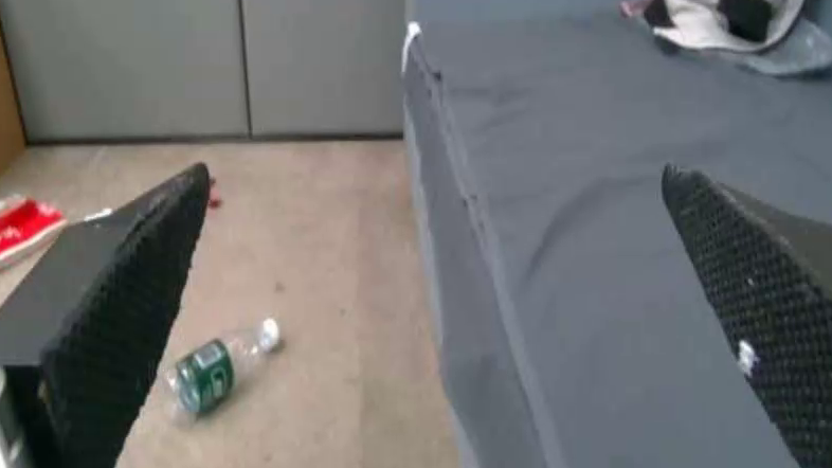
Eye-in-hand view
[request] Actual length of the green-labelled bottle, please. A rough figure will do.
[reply] 17 cm, roughly.
